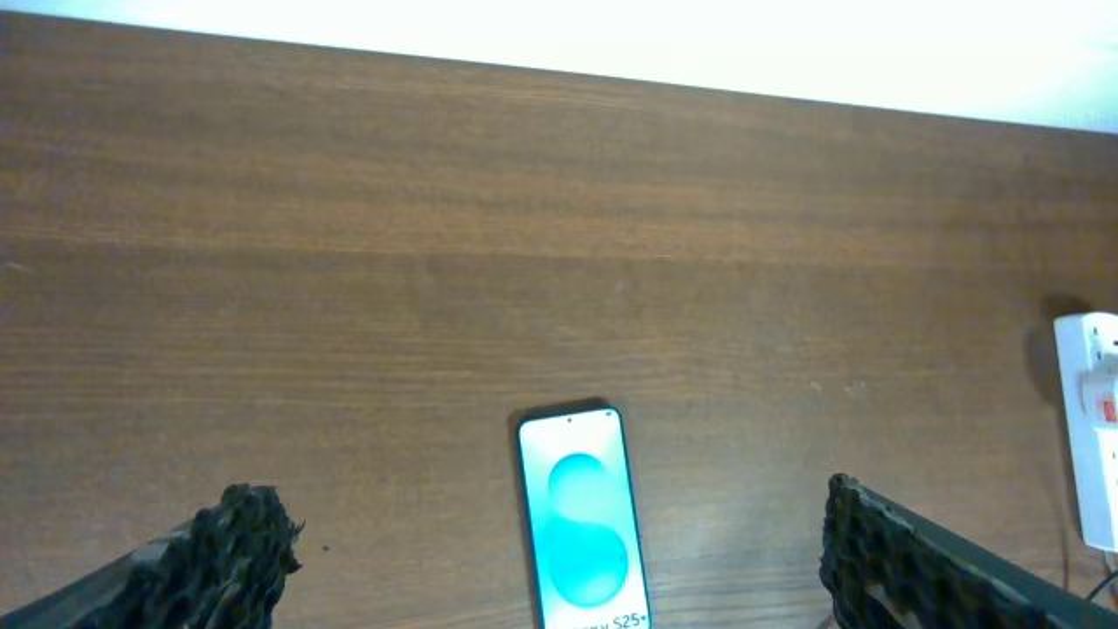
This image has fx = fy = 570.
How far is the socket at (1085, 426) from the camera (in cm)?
50.7
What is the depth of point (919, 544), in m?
0.073
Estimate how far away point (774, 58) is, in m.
0.438
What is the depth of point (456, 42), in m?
0.405
